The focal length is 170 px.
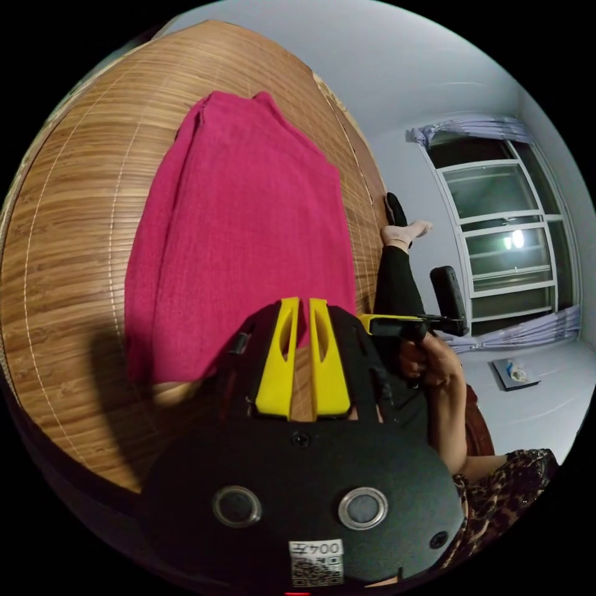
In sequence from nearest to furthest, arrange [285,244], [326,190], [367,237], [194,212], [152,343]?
[152,343] → [194,212] → [285,244] → [326,190] → [367,237]

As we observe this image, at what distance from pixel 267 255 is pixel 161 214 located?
4.21 inches

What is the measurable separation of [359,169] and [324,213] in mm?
608

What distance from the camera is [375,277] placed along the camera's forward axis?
0.523 m

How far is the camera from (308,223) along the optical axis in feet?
0.760

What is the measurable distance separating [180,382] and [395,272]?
59.7cm

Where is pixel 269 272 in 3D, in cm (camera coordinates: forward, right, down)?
(17.4, -3.1, -3.1)

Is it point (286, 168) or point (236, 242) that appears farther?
point (286, 168)

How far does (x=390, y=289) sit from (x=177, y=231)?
51.0 cm

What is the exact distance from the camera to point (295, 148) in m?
0.218

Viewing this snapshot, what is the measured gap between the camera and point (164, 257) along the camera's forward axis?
0.321 ft

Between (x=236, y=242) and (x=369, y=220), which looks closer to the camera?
(x=236, y=242)

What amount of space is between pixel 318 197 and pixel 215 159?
0.609ft

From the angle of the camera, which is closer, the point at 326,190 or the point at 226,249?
the point at 226,249

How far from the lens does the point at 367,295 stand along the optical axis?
45.1 cm

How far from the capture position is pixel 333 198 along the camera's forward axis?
29.1cm

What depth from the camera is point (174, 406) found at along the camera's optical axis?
0.324 feet

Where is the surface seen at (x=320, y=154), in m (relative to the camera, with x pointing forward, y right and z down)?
(0.275, 0.042, -0.301)

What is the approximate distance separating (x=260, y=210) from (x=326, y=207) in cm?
15.2

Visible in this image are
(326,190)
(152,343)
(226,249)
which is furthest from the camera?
(326,190)

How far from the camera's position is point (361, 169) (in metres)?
0.654

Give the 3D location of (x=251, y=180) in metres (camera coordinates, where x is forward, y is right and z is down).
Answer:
(0.157, -0.052, -0.132)

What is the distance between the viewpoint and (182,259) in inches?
4.22
